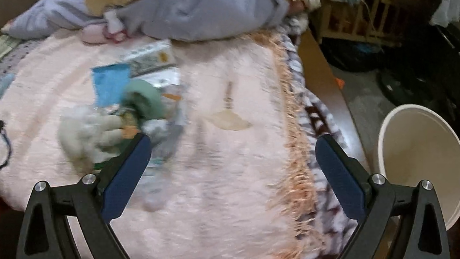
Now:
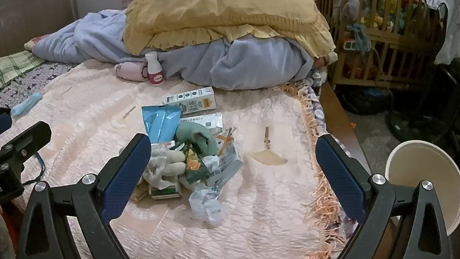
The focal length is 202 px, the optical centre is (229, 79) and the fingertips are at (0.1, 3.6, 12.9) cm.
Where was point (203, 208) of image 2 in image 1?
[140, 186]
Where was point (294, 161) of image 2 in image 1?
[259, 126]
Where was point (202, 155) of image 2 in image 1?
[143, 120]
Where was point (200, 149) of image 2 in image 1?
[139, 112]
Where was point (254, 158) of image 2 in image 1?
[210, 121]
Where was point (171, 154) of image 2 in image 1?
[107, 120]
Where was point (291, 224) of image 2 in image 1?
[250, 212]
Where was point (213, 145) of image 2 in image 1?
[158, 106]
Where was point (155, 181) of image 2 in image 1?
[91, 153]
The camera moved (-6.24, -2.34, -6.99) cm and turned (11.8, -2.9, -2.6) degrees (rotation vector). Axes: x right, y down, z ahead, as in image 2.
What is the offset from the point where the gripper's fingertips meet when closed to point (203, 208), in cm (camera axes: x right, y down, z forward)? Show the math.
Same point in image 1: (140, 186)
Lens distortion: too large to triangulate
Depth: about 23.4 cm
Right of the camera: about -3.6 cm
Down from the camera: about 17.5 cm
From the fingertips = (right, down, depth) - fingertips = (-3.6, 17.5, 23.4) - (0.1, 3.6, 12.9) = (-3.7, 13.9, 10.5) cm
Would closing now pinch that exact spot? no
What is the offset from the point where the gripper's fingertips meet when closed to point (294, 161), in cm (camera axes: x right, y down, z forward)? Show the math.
Same point in image 1: (259, 126)
Lens distortion: too large to triangulate
Depth: about 32.6 cm
Right of the camera: about 11.4 cm
Down from the camera: about 14.5 cm
From the fingertips = (right, down, depth) - fingertips = (11.4, 14.5, 32.6) - (0.1, 3.6, 12.9) = (11.3, 10.9, 19.7) cm
Would closing now pinch that exact spot? no
